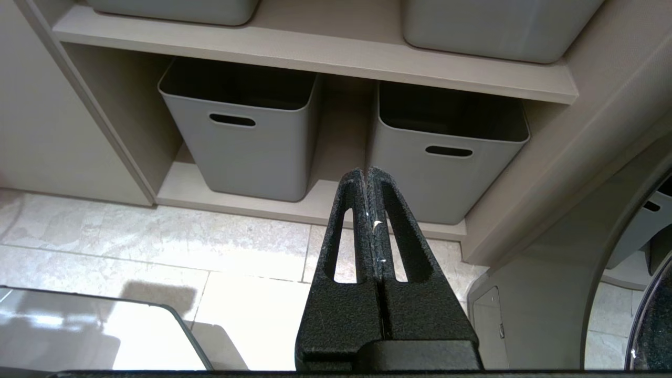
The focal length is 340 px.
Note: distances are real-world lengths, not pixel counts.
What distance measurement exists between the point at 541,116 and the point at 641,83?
6.54 inches

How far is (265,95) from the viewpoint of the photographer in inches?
32.85

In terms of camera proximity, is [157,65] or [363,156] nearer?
[157,65]

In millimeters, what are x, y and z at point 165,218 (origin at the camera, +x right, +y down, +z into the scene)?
(-405, 67, 797)

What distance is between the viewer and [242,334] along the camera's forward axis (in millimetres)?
667

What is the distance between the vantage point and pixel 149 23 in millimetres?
474

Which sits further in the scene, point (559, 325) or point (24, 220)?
point (24, 220)

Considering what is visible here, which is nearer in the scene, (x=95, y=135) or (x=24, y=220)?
(x=95, y=135)

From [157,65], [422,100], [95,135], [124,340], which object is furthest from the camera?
[422,100]

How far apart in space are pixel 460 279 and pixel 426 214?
176 millimetres

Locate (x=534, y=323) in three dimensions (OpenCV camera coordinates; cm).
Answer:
(28.6, 19.4, 48.7)

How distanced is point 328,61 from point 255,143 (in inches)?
9.33

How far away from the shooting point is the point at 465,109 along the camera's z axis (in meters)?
0.804

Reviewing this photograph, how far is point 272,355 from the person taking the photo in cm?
65.0

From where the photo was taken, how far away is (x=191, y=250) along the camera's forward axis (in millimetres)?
758

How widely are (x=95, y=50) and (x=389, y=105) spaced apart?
23.43 inches

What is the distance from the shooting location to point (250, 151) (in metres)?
0.653

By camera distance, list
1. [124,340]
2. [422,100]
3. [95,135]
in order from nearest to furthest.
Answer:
[124,340], [95,135], [422,100]

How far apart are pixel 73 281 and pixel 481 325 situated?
2.733ft

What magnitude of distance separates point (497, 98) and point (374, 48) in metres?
0.323

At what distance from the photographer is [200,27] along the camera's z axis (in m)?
0.479

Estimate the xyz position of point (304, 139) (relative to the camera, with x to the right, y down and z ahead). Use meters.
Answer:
(-0.061, -0.092, 0.626)

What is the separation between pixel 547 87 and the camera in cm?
45.9
